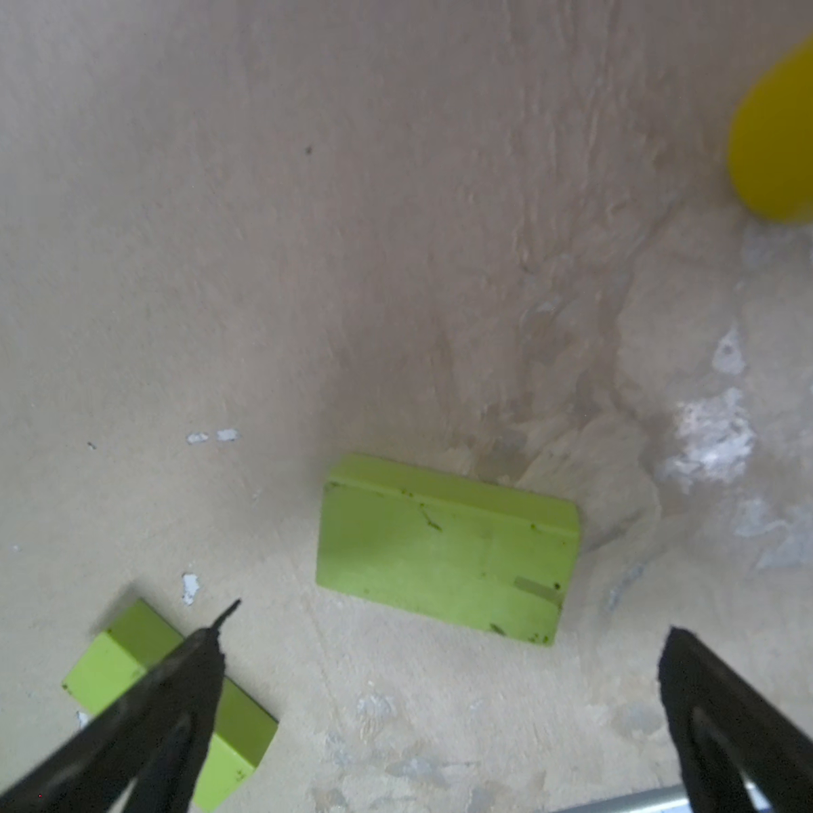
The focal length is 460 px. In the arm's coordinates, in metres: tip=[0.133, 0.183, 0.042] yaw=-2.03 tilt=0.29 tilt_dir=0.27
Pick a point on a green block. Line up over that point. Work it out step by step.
Green block: at (452, 549)
Going straight down, the gripper lands at: (450, 610)
Error right in the image ≈ 0.001 m
Error up in the image ≈ 0.015 m
Image right, in the arm's axes = (cos(yaw), sin(yaw)) = (cos(-2.03), sin(-2.03)) = (-0.443, -0.896)
Image up, in the arm's axes = (-sin(yaw), cos(yaw)) = (0.896, -0.443)
Move = error right × image right + error up × image up = 0.001 × (-0.443, -0.896) + 0.015 × (0.896, -0.443) = (0.013, -0.008) m
Goal = tip + move = (0.133, 0.183) + (0.013, -0.008) = (0.146, 0.175) m
Length of the move = √(0.013² + (-0.008)²) = 0.015 m
Lined up to begin with (within 0.02 m)? 0.015 < 0.02, so yes
